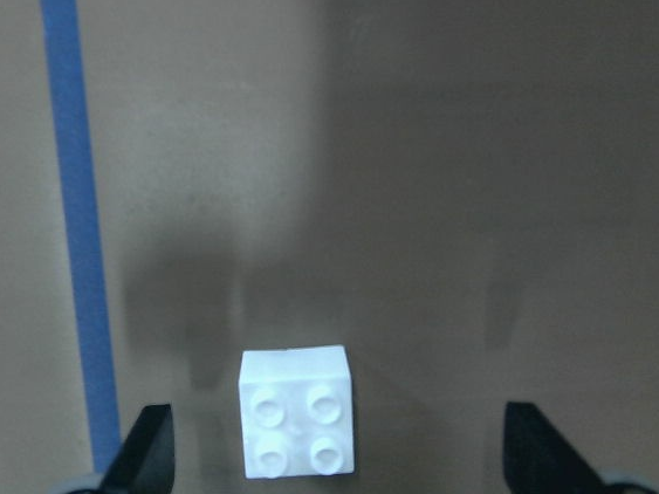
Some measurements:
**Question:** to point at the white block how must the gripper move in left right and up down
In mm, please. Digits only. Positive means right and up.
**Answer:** -14, 6

